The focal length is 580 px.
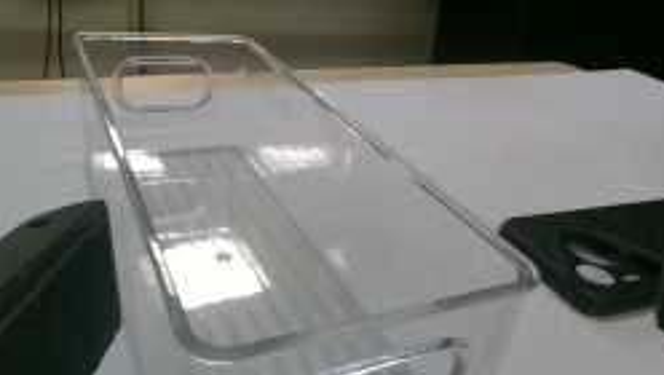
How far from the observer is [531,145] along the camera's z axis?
0.457m

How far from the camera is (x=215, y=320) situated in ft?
0.781

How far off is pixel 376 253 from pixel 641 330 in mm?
131

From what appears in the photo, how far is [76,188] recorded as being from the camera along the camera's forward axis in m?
0.318

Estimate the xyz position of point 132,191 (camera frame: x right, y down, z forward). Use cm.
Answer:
(-5.7, 0.1, 16.6)

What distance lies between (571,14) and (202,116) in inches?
63.48

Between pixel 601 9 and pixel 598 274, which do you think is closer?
pixel 598 274

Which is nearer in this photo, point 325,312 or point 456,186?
point 325,312

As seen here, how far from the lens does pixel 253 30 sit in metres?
1.724

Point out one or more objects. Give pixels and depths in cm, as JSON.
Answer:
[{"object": "bin", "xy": [298, 266], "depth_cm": 27.4}]

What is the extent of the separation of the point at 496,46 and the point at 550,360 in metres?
1.604

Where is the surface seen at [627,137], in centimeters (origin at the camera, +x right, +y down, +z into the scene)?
(25.5, -4.3, 49.9)

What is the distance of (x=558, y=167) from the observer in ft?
1.387

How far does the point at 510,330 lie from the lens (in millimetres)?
162

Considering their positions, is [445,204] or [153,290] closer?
[153,290]

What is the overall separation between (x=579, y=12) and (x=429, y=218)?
1690 millimetres

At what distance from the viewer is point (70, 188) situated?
0.318 meters

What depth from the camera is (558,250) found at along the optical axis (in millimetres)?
300
